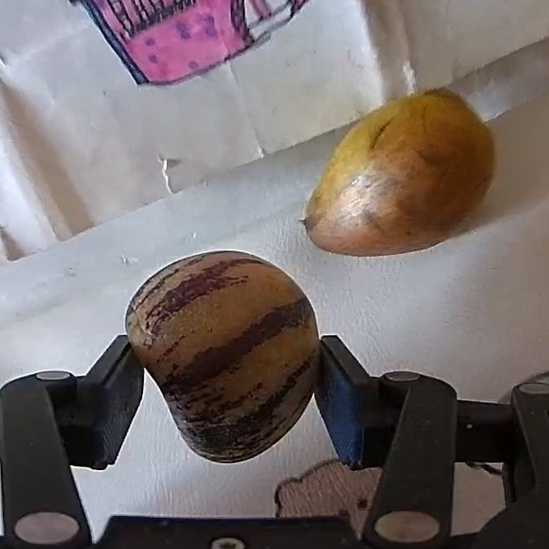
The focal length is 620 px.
The estimated width of the striped melon is 1.4 inches.
Looking through the camera, the striped melon is about 4.6 inches away.
